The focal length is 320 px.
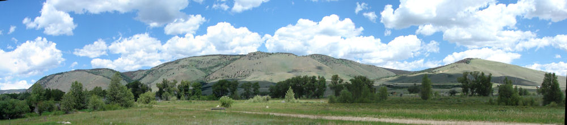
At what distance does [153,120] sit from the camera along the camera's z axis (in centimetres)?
3647

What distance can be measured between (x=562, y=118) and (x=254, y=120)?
34.3 meters

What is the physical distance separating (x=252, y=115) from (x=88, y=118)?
835 inches

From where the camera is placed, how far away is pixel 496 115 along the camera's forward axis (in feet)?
123

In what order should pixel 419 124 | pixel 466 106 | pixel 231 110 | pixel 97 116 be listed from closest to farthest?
pixel 419 124 < pixel 97 116 < pixel 231 110 < pixel 466 106

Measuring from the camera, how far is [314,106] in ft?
225

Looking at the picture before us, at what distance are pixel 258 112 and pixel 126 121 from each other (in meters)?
19.8

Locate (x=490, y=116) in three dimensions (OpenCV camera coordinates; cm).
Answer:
(2336, 615, 3562)

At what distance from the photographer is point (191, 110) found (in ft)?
190

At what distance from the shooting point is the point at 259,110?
5394 centimetres

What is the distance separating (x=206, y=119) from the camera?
3716cm

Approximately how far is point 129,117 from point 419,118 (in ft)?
117

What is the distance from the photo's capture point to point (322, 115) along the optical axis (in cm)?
4216

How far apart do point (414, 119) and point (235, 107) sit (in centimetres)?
4377

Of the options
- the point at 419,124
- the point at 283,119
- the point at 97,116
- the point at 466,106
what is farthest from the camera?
the point at 466,106

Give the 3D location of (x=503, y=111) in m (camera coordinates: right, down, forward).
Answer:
(33.10, 7.41, 47.34)

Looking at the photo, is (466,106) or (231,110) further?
(466,106)

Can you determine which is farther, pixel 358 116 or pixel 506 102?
pixel 506 102

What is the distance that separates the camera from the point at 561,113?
43.9m

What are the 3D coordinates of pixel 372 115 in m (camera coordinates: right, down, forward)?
(11.50, 6.83, 40.84)

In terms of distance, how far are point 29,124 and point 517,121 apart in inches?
2025

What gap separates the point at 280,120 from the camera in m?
34.3

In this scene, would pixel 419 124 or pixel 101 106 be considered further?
pixel 101 106
